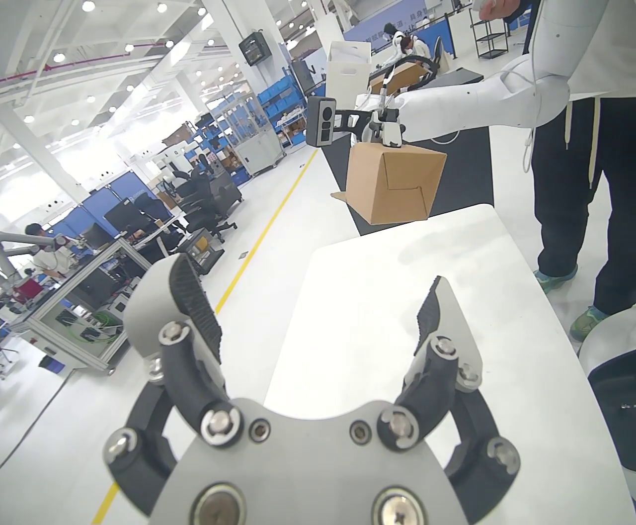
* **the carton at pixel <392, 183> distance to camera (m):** 0.27
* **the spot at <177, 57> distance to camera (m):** 6.14
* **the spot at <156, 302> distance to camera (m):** 0.08
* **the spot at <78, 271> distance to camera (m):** 2.29
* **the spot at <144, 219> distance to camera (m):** 2.75
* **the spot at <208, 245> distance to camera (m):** 3.20
